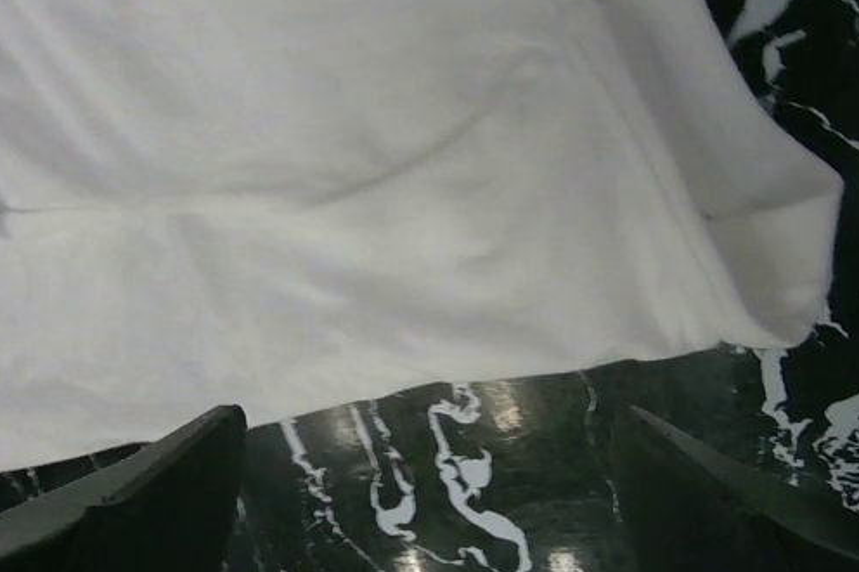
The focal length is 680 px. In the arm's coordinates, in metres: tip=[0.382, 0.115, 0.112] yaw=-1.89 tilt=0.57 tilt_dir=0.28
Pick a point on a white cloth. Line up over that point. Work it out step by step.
White cloth: pixel (316, 162)
Where the gripper would land: (517, 295)
Gap right in the picture ≈ -0.073 m
Gap up in the picture ≈ 0.040 m
Picture right, in the arm's axes = (cos(yaw), sin(yaw)) = (cos(-1.89), sin(-1.89)) = (-0.314, -0.949)
Picture up, in the arm's axes = (-sin(yaw), cos(yaw)) = (0.949, -0.314)
Move = gap right × picture right + gap up × picture up = -0.073 × (-0.314, -0.949) + 0.040 × (0.949, -0.314) = (0.061, 0.057) m
New position = tip + move = (0.382, 0.115) + (0.061, 0.057) = (0.443, 0.172) m
Distance to move = √(0.061² + 0.057²) = 0.083 m
Lined up to begin with (within 0.02 m)? 0.083 ≥ 0.02, so no
